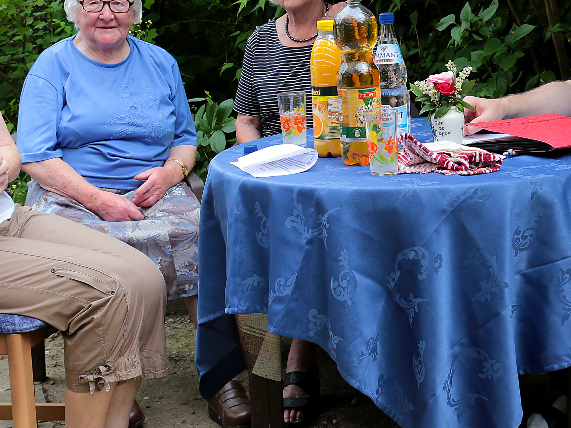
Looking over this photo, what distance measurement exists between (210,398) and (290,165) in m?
0.94

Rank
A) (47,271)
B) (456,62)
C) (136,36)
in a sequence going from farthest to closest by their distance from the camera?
(136,36) → (456,62) → (47,271)

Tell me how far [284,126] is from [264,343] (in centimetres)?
72

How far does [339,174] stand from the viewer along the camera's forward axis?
2034mm

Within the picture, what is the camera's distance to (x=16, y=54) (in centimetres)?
445

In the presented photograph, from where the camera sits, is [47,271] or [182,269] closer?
[47,271]

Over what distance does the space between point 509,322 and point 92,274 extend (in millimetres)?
1059

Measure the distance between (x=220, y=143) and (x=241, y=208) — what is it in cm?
158

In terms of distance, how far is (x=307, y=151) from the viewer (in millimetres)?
2202

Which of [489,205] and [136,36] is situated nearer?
[489,205]

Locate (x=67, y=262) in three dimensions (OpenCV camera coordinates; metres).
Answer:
(-0.58, 0.13, 2.19)

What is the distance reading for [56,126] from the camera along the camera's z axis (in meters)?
2.99

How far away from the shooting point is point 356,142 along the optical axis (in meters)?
2.12

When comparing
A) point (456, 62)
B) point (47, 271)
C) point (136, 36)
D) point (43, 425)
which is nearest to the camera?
point (47, 271)

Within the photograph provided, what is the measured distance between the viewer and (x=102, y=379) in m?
2.18

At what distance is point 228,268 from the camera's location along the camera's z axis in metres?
2.11

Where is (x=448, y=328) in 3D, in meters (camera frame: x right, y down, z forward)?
(0.37, 0.26, 1.86)

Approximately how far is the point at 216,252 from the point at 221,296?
13 cm

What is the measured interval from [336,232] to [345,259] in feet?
0.21

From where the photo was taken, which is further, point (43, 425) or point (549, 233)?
point (43, 425)

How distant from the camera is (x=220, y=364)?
2.52 m

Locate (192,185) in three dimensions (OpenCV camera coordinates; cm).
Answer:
(-37, -12, 329)

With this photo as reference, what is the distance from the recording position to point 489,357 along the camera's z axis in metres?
1.90
